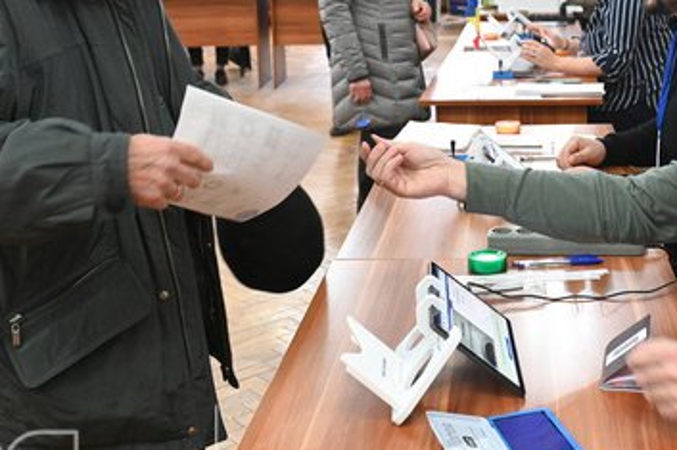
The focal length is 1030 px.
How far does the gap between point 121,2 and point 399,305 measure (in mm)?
747

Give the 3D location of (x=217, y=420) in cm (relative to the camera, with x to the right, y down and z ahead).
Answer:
(-21, 34, 186)

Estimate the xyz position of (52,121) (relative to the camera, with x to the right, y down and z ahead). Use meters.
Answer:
(-0.38, -0.14, 1.42)

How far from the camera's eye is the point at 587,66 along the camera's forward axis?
4.51m

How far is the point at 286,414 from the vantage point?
1594mm

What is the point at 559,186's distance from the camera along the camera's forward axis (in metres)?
1.98

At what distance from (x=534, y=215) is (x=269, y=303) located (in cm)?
254

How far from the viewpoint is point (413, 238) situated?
7.81 feet

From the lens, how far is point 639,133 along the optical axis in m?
2.95

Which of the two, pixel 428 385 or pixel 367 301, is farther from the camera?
pixel 367 301

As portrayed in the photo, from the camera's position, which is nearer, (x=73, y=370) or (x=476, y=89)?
(x=73, y=370)

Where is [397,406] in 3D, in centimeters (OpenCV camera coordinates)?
(9, 27, 153)

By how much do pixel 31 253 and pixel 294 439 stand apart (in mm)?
469

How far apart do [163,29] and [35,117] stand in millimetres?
344

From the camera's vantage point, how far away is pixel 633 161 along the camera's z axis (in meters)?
2.97

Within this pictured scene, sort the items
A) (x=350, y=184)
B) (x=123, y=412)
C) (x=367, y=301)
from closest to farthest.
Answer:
(x=123, y=412) < (x=367, y=301) < (x=350, y=184)

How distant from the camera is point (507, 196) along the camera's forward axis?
196cm

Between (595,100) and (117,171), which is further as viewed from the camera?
(595,100)

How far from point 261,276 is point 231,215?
1.09ft

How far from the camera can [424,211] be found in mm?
2576

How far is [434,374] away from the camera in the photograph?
5.03ft

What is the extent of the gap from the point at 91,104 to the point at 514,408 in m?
0.79

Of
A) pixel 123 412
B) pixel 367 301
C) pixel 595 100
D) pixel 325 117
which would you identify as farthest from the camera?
pixel 325 117
